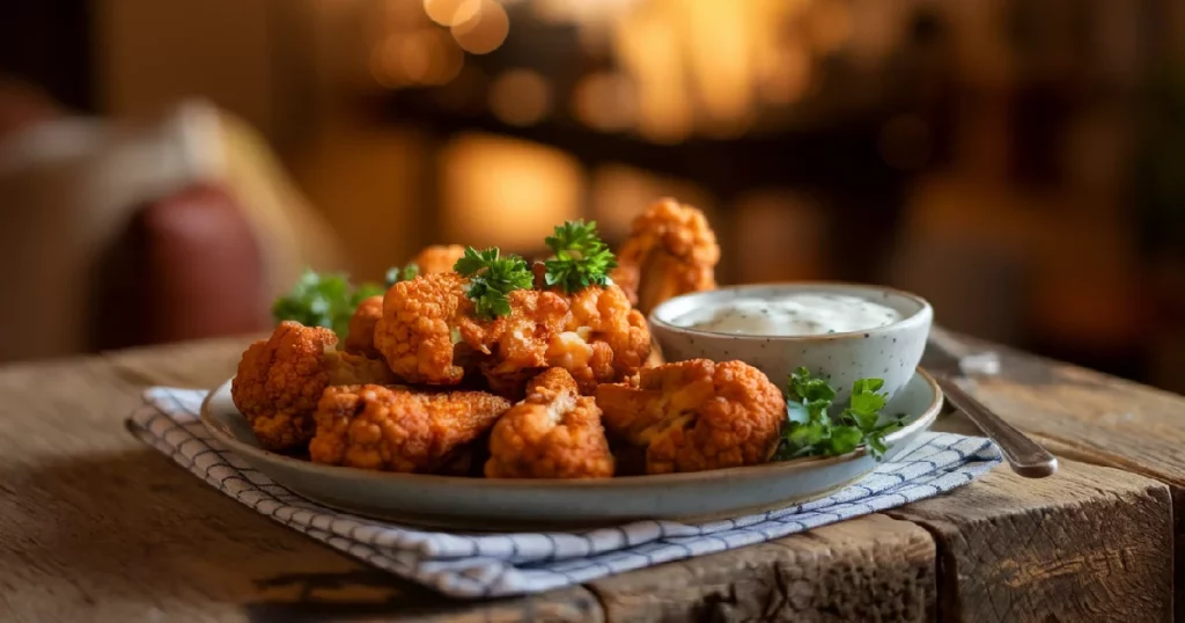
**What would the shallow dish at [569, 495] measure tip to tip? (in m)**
0.238

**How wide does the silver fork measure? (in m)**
0.022

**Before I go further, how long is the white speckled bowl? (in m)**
0.100

